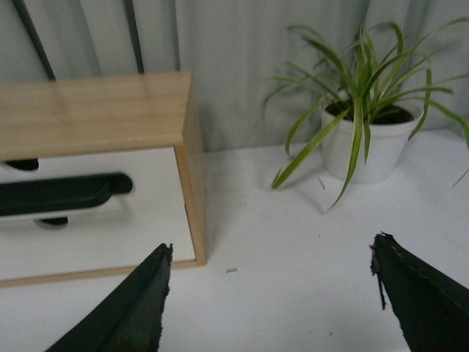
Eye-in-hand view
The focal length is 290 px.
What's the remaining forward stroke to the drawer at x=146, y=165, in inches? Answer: 8.3 in
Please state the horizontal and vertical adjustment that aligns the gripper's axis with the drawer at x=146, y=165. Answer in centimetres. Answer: left 10.5 cm, down 7.8 cm
